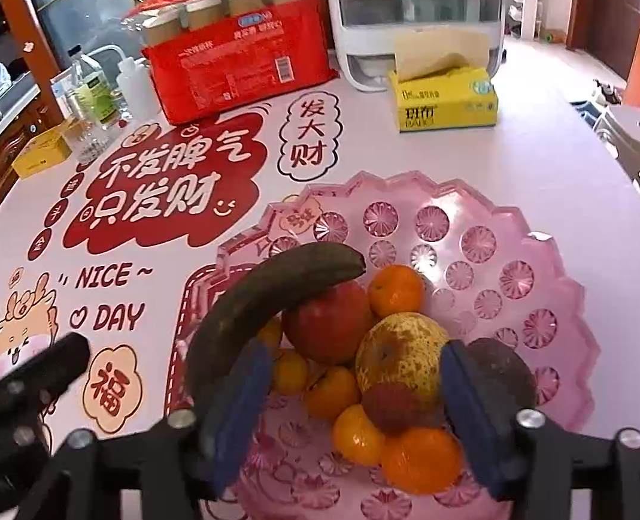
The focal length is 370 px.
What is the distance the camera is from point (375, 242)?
1.004 ft

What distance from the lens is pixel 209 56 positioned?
480 millimetres

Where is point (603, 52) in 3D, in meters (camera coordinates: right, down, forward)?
(2.190, -1.647, 1.881)

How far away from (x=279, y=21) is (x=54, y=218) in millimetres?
478

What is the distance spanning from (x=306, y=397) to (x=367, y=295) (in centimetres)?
8.4

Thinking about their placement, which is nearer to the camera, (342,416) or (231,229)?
(342,416)

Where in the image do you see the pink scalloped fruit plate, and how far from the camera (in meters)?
[503,259], 0.255 meters

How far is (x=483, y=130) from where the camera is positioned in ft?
1.39

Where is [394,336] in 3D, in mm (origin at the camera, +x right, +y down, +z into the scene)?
(46, 48, 221)

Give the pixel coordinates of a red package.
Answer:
[240, 70]

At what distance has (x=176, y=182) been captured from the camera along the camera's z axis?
46.8 centimetres

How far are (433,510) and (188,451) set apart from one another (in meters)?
0.16

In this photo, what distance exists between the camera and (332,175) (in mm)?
415

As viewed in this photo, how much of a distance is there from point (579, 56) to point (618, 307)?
301.6 cm

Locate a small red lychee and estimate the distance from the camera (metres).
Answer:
[391,408], 0.185 metres

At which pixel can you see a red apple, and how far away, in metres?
(333,327), 0.236 metres

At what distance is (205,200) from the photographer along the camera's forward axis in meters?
0.43

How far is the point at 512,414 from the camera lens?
0.248ft

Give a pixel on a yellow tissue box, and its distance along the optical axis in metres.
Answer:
[446,103], 0.399 metres

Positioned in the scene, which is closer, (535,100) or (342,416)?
(342,416)

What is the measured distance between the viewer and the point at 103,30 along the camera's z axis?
581 millimetres

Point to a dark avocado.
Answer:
(503,369)
